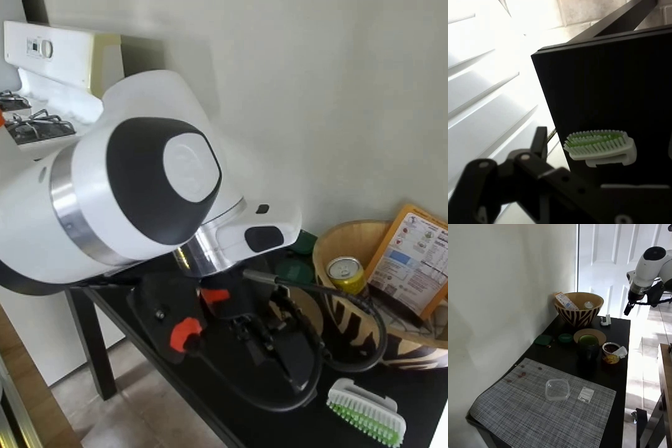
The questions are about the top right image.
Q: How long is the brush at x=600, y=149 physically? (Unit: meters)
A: 0.103 m
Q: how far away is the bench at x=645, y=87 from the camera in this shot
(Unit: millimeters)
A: 278 mm
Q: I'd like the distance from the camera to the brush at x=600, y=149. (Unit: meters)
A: 0.328 m
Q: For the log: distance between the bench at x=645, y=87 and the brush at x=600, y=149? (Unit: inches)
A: 4.3 in
